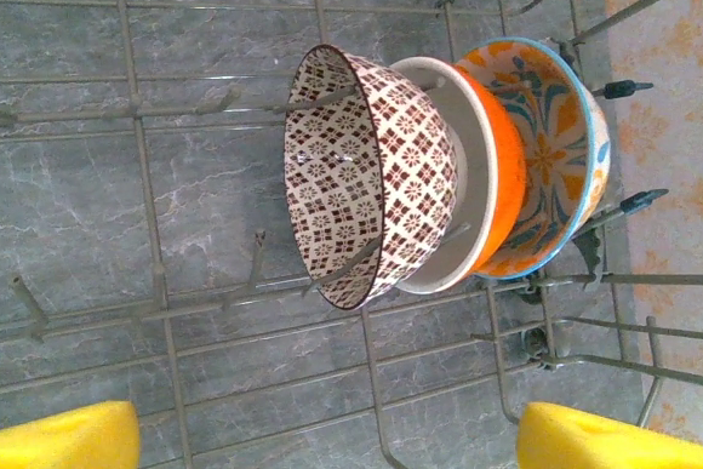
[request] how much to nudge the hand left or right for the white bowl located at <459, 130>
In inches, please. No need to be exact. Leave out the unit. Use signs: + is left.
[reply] -2
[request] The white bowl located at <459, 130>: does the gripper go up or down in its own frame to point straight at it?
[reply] up
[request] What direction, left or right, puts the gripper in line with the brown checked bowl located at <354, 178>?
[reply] right
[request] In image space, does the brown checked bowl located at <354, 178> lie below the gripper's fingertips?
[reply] no
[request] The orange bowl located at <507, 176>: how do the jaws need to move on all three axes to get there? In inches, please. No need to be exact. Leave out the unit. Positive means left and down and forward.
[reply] -3, 0, 5
